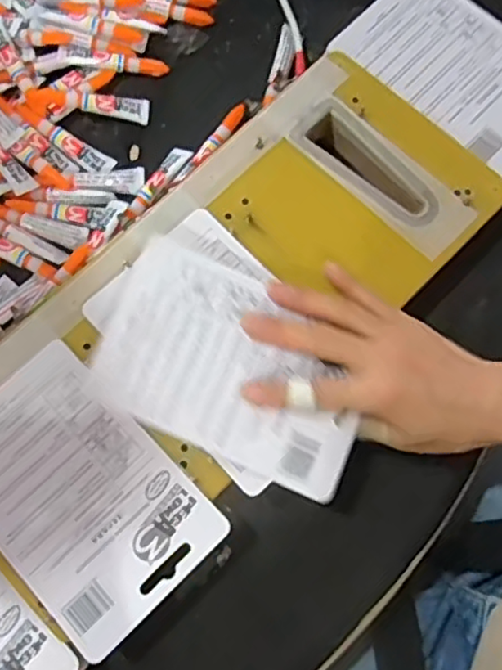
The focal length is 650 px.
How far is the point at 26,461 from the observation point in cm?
39.8

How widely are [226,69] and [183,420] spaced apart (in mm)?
299

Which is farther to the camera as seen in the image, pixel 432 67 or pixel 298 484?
pixel 432 67

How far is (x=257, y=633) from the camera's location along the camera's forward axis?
1.389 feet

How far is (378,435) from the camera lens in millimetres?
408

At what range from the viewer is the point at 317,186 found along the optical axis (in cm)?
45.9

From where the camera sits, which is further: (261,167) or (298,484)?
(261,167)

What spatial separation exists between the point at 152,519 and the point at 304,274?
18.7 cm

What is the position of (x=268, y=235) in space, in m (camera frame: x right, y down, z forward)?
(0.011, -0.069, 0.449)

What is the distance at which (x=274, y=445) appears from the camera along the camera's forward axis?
0.40 meters

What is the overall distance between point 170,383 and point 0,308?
146 millimetres

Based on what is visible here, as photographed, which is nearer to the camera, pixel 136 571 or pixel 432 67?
pixel 136 571

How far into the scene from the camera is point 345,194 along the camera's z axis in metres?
0.46

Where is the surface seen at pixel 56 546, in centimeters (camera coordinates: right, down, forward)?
(-11.7, 12.7, 38.5)

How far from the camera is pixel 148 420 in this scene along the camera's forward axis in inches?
15.64

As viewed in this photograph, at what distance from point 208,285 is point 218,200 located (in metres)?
0.08

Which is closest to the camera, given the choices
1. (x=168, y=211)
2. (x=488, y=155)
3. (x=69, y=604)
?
(x=69, y=604)

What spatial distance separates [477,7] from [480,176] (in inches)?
6.32

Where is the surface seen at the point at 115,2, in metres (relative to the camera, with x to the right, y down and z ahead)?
(-0.111, -0.271, 0.518)

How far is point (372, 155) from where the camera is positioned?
474 millimetres

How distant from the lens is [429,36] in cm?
51.4

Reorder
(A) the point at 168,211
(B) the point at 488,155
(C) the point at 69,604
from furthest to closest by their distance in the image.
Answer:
(B) the point at 488,155
(A) the point at 168,211
(C) the point at 69,604

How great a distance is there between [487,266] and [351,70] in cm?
17.8
